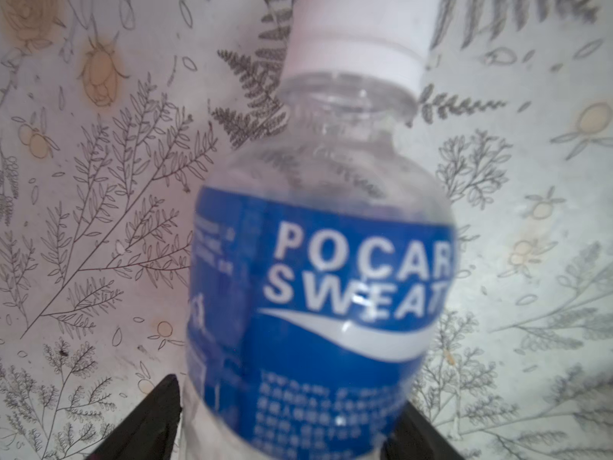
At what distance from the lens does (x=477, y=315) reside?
10.6 centimetres

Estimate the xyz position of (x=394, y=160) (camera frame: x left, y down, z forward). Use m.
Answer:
(-0.030, -0.023, 0.096)

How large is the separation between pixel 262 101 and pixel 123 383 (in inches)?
5.97

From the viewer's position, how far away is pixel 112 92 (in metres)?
0.10

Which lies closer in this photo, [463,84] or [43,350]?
[463,84]

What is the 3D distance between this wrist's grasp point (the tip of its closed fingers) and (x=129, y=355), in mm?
88

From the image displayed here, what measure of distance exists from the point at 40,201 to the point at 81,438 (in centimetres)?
13.6

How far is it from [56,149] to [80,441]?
162mm

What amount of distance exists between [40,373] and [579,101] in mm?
268

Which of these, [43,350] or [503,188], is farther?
[43,350]

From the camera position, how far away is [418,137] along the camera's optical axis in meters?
0.10

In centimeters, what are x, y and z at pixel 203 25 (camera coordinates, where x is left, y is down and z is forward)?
(3.8, -7.0, 9.3)

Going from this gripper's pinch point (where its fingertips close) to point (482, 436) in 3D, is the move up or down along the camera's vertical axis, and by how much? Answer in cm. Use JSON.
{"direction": "down", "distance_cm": 2.7}

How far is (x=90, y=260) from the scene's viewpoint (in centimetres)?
11.5

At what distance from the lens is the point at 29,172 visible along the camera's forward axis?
0.11m

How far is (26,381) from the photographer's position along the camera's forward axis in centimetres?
13.3

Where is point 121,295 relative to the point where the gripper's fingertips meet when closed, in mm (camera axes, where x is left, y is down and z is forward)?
(80, -25, 26)

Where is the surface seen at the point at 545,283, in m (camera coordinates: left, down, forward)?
(-0.085, 0.018, 0.102)

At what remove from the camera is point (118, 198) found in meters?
0.11

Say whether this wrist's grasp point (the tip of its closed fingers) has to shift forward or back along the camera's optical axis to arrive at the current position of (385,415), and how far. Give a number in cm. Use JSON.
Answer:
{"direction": "back", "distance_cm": 2.5}

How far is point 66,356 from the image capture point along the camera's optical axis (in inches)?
4.99

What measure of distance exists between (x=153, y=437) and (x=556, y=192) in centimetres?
14.5

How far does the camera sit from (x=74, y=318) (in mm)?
122

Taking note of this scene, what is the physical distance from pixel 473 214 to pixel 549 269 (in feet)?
0.10

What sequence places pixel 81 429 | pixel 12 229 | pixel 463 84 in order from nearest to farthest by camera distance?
pixel 463 84 < pixel 12 229 < pixel 81 429

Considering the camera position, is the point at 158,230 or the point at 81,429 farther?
the point at 81,429

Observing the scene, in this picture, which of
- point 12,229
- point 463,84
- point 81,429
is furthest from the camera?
point 81,429
